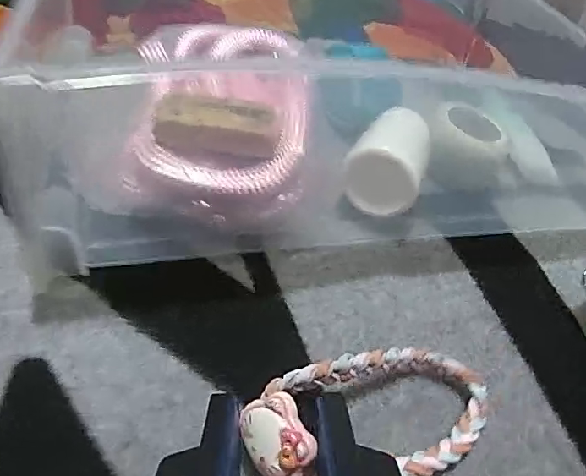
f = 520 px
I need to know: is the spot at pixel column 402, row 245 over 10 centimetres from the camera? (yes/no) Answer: Yes
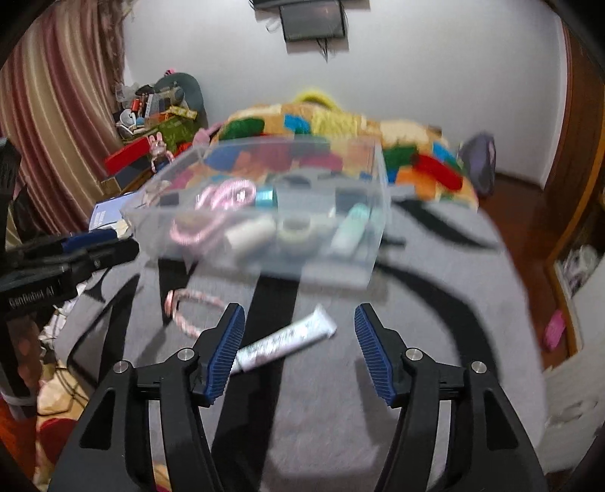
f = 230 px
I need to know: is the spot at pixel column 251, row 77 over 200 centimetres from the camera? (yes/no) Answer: No
